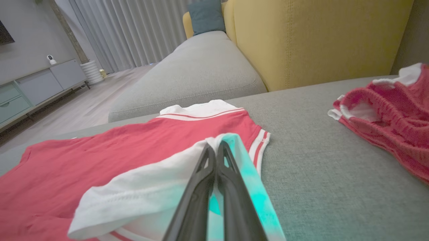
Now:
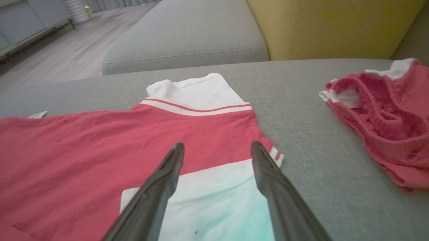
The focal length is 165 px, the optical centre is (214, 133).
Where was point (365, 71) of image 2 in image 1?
[373, 81]
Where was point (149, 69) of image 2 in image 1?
[152, 114]
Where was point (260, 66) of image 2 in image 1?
[259, 96]
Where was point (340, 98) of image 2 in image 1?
[354, 114]
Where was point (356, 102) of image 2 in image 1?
[373, 115]
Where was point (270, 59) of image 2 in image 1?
[268, 91]
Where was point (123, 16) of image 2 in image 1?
[133, 75]
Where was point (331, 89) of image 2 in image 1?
[341, 105]
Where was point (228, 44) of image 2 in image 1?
[226, 83]
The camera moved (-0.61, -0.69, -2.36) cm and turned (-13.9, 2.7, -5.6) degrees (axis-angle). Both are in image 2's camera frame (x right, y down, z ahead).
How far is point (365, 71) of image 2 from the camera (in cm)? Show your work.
In image 1: (373, 81)
Lens distortion: too large to triangulate
Depth by eye ≈ 18.6 cm
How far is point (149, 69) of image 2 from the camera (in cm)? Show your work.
In image 1: (152, 114)
Lens distortion: small
Without the rotation = (152, 114) rotated by (13.9, -2.7, 5.6) degrees = (143, 64)
Disparity in x = 143 − 149 = -6 px, too small to triangulate
Depth by eye ≈ 51.1 cm
